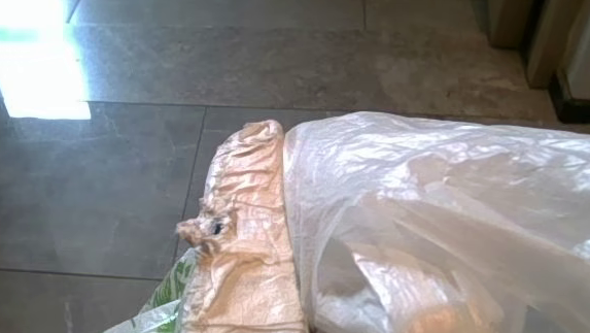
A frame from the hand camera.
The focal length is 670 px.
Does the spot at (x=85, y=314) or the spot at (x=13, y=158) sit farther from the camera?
the spot at (x=13, y=158)
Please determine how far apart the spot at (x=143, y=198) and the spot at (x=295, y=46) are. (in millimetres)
~463 millimetres
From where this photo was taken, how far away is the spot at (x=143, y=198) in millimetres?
~991 millimetres
